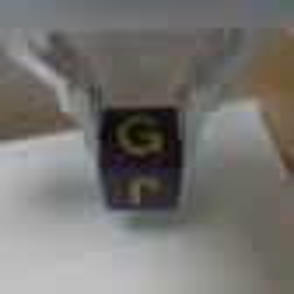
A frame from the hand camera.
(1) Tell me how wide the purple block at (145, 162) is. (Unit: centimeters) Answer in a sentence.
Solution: A gripper closing on the purple block at (145, 162) needs an opening of about 3.9 cm.
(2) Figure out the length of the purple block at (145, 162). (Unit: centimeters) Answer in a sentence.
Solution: At full length, the purple block at (145, 162) measures close to 5.6 cm.
